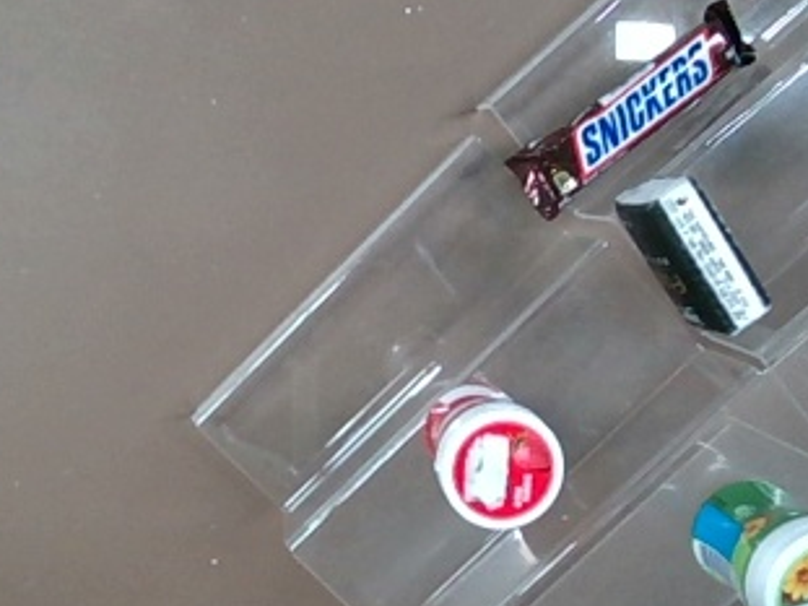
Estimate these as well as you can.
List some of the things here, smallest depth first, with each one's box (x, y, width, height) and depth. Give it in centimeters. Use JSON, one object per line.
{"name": "white red-lidded jar", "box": [426, 382, 140, 149], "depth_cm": 41.3}
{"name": "chocolate candy bar", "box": [507, 0, 249, 218], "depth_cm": 50.4}

